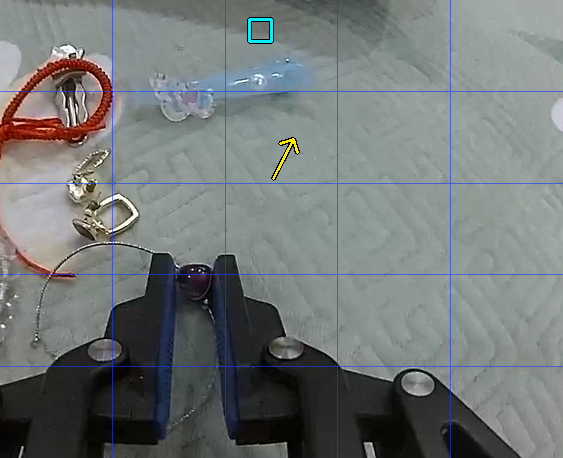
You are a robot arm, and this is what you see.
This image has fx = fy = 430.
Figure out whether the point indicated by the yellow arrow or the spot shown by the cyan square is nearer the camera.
The point indicated by the yellow arrow

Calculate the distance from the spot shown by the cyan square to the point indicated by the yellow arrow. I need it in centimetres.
7.4 centimetres

